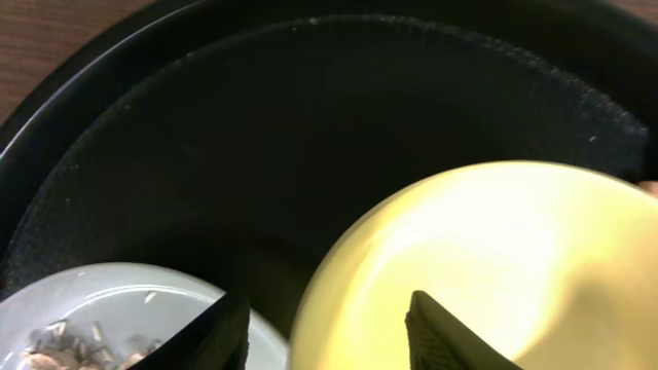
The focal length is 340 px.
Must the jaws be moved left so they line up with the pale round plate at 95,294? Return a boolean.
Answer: true
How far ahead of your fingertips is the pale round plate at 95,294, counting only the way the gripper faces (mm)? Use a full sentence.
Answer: Counting only the direction the gripper points, the pale round plate at 95,294 is ahead of the jaw tips by 39 mm.
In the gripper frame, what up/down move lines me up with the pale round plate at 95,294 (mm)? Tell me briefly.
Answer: Go 33 mm down.
